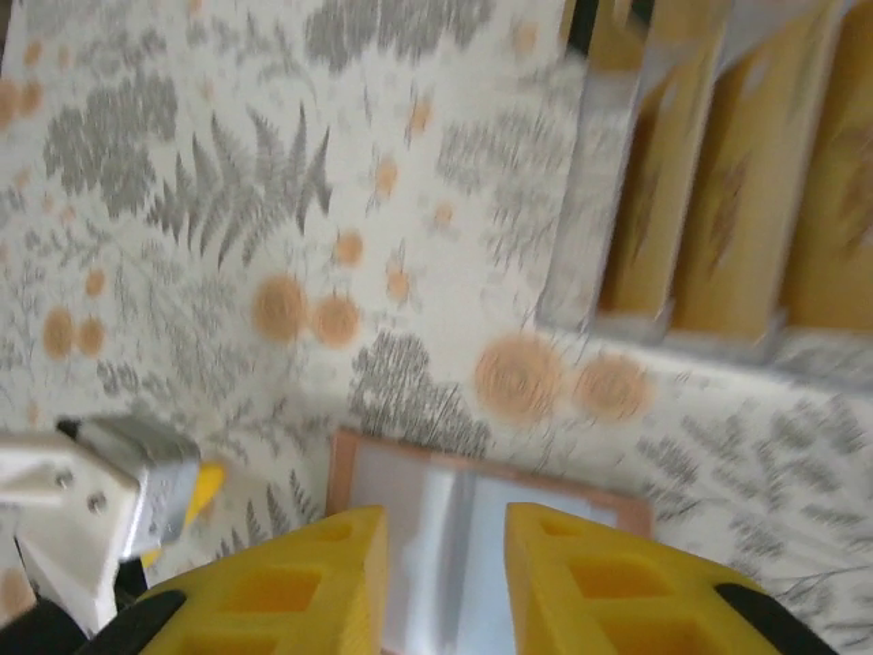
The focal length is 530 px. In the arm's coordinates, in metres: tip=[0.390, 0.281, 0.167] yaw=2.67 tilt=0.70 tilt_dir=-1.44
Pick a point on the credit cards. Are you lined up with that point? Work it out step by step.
Credit cards: pixel (744, 190)
Going straight down, the gripper lands at: (597, 446)
Gap right in the image ≈ 0.056 m
Gap up in the image ≈ 0.077 m
Image right, in the arm's axes = (cos(yaw), sin(yaw)) = (cos(2.67), sin(2.67)) = (-0.891, 0.454)
Image up, in the arm's axes = (-sin(yaw), cos(yaw)) = (-0.454, -0.891)
Move = gap right · image right + gap up · image up = 0.056 · (-0.891, 0.454) + 0.077 · (-0.454, -0.891) = (-0.085, -0.043) m
New position = tip + move = (0.390, 0.281) + (-0.085, -0.043) = (0.305, 0.238) m
Length of the move = √((-0.085)² + (-0.043)²) = 0.095 m
Lined up (within 0.02 m)? 0.095 ≥ 0.02, so no
